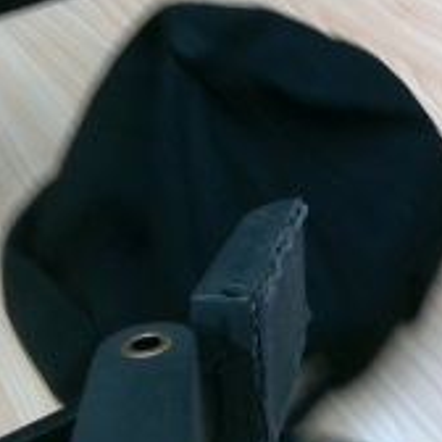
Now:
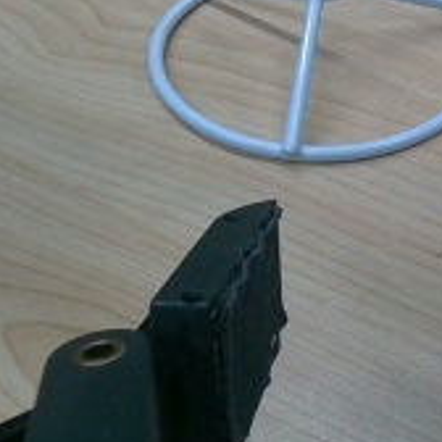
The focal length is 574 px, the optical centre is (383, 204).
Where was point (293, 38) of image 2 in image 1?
out of view
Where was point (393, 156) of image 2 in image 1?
out of view
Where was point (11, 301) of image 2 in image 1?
out of view
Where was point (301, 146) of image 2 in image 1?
out of view
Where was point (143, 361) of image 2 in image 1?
on the gripper
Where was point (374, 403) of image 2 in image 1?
out of view
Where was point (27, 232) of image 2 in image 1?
out of view
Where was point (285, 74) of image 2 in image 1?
out of view
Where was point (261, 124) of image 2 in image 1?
out of view
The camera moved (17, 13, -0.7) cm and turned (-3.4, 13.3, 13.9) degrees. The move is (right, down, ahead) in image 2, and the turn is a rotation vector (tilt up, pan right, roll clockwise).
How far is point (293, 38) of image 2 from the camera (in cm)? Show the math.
Match in image 1: out of view, so can't triangulate
Depth by eye: about 23.8 cm
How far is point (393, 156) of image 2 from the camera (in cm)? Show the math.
Match in image 1: out of view, so can't triangulate
Depth by eye: about 19.5 cm
